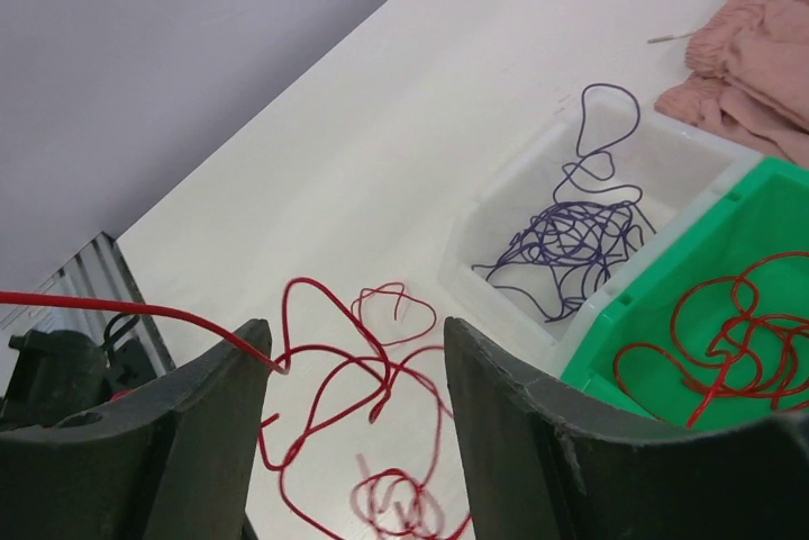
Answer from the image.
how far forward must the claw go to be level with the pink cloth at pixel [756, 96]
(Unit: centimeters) 23.8cm from the fingertips.
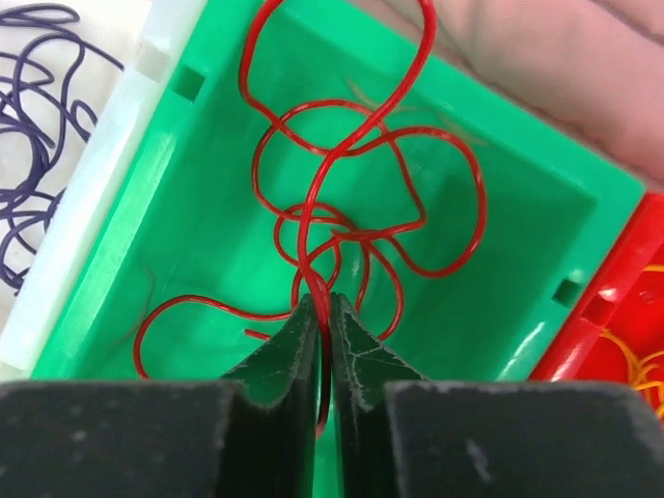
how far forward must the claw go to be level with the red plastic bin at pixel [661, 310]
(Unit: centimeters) 1.9cm from the fingertips.
